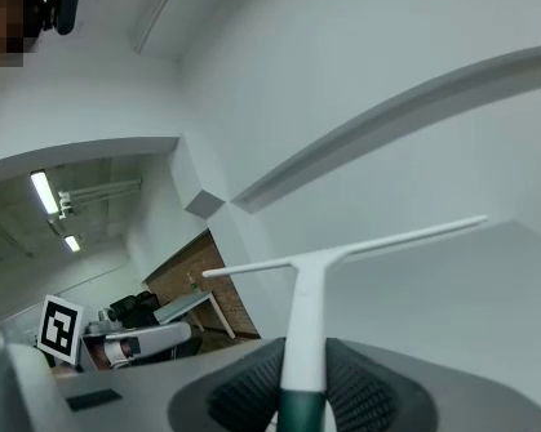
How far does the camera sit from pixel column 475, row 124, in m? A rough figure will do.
Depth: 0.6 m.
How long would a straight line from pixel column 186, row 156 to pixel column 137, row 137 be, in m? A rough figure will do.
It comes to 0.4 m.
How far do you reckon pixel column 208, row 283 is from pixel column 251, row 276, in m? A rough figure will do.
It's about 1.1 m.
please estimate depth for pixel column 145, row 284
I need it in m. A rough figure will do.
Estimated at 4.4 m.
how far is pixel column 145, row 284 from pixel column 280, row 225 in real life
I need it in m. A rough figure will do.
Close to 4.6 m.
